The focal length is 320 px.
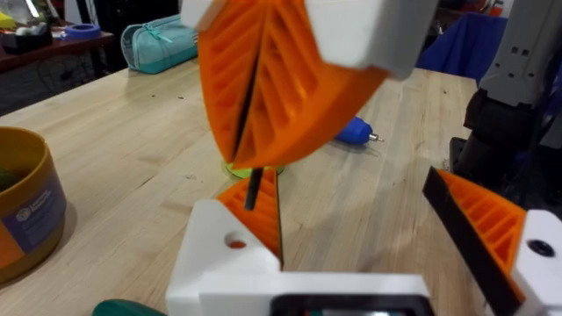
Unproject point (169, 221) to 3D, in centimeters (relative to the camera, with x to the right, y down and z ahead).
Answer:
(-12.3, 6.8, 35.8)

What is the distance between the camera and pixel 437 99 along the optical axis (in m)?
0.703

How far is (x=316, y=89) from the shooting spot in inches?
2.92

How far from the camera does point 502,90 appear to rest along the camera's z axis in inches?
14.63

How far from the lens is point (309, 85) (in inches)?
3.02

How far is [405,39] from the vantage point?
0.066m

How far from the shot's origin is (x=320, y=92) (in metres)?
0.073

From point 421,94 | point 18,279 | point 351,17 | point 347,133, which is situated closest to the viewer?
point 351,17

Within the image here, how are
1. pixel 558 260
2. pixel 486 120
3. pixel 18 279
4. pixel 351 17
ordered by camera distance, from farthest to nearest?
pixel 486 120, pixel 18 279, pixel 558 260, pixel 351 17

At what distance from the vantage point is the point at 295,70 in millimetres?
79

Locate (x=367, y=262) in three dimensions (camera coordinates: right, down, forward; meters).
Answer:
(0.094, 0.106, 0.337)

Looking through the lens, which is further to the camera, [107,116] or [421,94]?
[421,94]

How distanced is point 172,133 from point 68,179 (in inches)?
6.19

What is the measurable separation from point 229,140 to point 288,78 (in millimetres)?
31

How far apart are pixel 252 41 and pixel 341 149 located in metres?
0.426

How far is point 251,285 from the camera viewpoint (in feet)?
0.226

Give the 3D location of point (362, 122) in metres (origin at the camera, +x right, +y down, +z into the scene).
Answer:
(0.133, -0.062, 0.508)

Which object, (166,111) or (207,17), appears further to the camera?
(166,111)

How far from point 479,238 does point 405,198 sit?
1.111 feet

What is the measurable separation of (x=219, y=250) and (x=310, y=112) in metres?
0.042

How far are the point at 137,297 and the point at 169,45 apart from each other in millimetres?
557

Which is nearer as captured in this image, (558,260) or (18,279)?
(558,260)

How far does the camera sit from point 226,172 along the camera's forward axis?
434 millimetres
